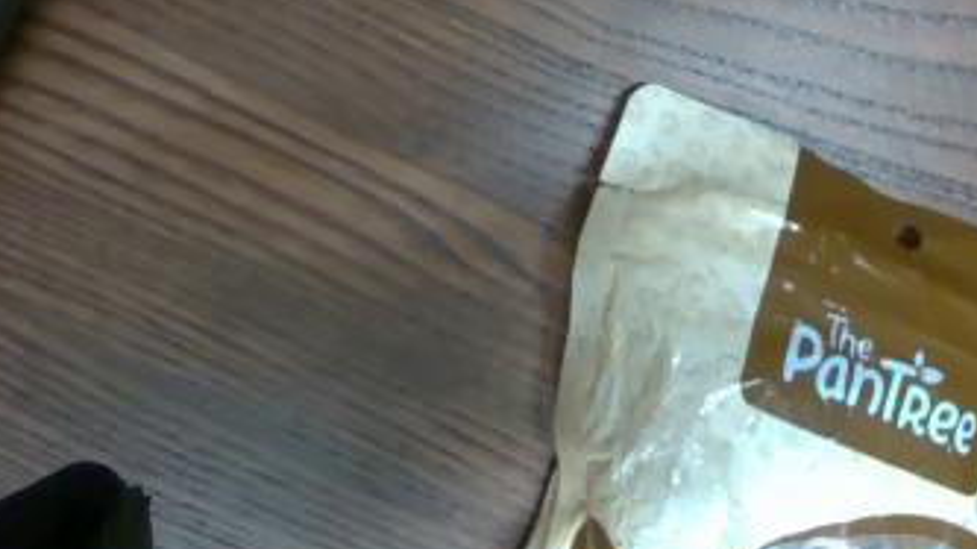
Relative to my fingers, the tan Pantree pouch seen at (852, 374) is on my right.
The depth of the tan Pantree pouch seen at (852, 374) is 21.4 centimetres.
